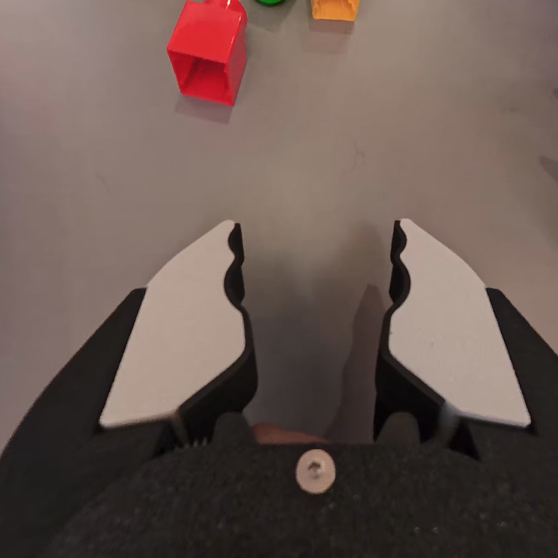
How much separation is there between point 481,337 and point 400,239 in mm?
50

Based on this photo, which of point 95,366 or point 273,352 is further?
point 273,352

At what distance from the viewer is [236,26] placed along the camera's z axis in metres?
0.166

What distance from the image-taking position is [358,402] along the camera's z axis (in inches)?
6.13

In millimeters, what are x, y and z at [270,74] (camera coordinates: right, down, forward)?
(-4, -133, 198)

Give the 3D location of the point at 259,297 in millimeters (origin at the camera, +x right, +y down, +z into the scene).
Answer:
(-8, 8, 166)

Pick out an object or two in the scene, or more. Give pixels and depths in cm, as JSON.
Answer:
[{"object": "grey table", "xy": [59, 193], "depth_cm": 17.6}, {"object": "red block", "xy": [208, 51], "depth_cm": 16.2}]

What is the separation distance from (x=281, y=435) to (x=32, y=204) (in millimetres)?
162

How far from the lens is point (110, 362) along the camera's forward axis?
3.06 inches

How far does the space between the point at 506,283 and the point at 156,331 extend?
0.591 feet

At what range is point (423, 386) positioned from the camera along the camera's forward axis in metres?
0.064

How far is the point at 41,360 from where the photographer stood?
15.8cm

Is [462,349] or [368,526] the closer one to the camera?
[368,526]

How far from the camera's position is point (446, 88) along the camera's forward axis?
201 millimetres

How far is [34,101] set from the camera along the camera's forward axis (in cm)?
18.8

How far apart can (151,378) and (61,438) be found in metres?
0.016

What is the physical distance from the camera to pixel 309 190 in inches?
7.10
